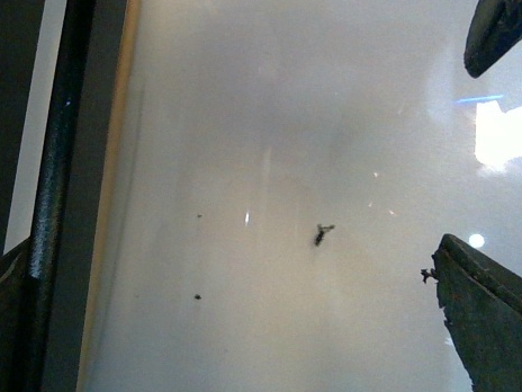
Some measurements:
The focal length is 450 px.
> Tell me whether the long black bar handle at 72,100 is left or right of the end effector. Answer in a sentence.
Aligning the TCP with the long black bar handle at 72,100 requires a shift to the left.
